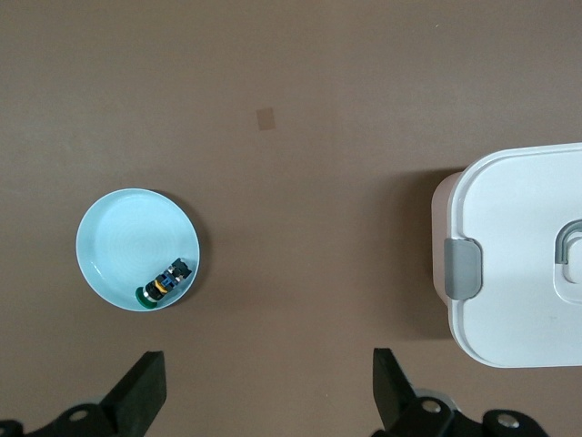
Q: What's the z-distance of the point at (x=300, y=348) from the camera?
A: 54.9 cm
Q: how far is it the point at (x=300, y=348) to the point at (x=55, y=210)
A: 43.3 cm
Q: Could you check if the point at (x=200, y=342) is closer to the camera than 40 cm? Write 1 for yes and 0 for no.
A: 0
